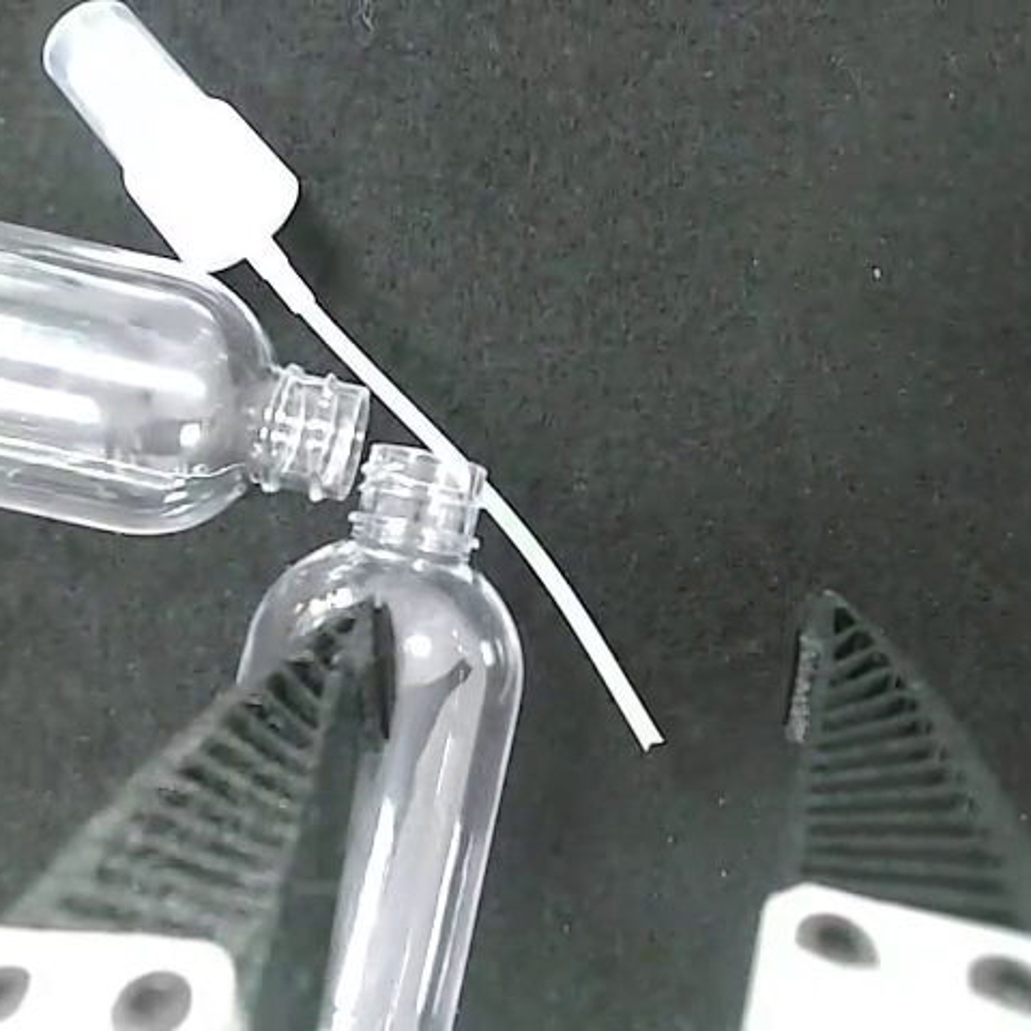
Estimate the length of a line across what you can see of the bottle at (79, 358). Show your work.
True size ≈ 4.2 cm
Edge pixels: (45, 516), (104, 246)
Size in pixels = sqrt((104 - 45)^2 + (516 - 246)^2) = 276 px
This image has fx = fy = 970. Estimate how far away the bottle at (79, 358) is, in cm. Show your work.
Distance from the camera = focal length * true size / size in pixels = 970 * 4.2 / 276 = 14.8 cm
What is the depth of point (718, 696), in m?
0.174
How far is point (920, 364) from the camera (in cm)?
18.3
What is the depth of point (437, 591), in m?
0.140
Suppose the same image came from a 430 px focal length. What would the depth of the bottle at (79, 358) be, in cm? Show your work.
Distance from the camera = focal length * true size / size in pixels = 430 * 4.2 / 276 = 6.5 cm
